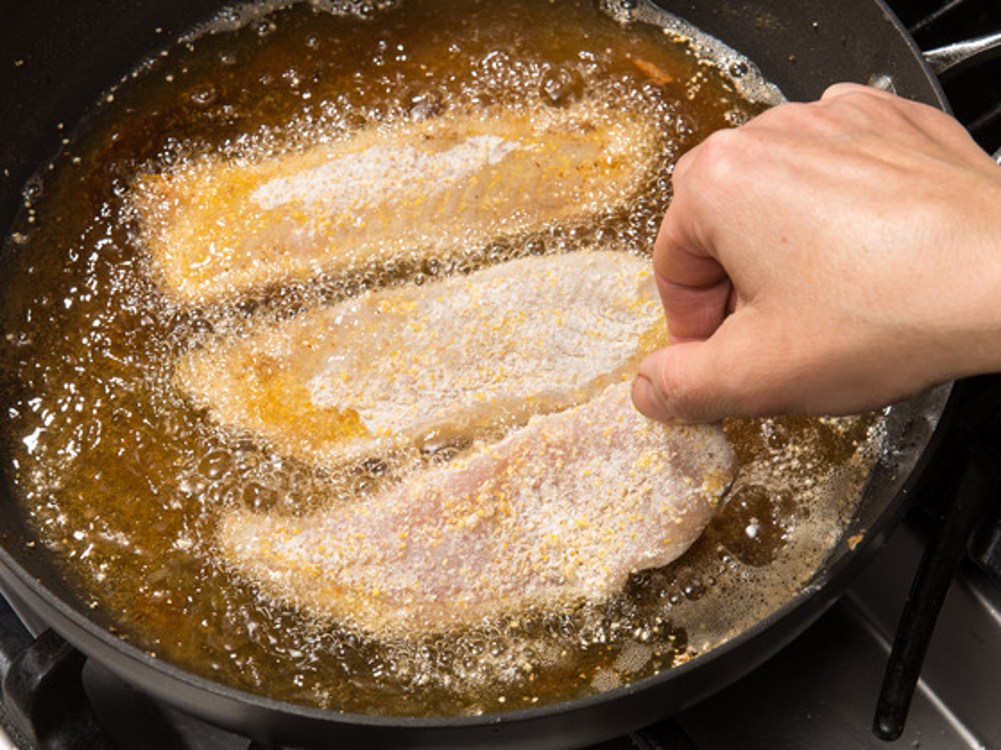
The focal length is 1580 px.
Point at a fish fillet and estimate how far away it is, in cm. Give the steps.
Position in the image: (391, 196)
Edge pixels: (147, 242), (659, 145)
Size in pixels = √((659 − 147)² + (242 − 145)²) = 521 px
Physical size ≈ 15.0 cm
Distance = focal length × physical size ÷ size in pixels = 1580 × 15.0 ÷ 521 = 45.5 cm
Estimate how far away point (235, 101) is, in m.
0.471
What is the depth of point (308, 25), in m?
0.484
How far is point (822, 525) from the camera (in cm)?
41.0
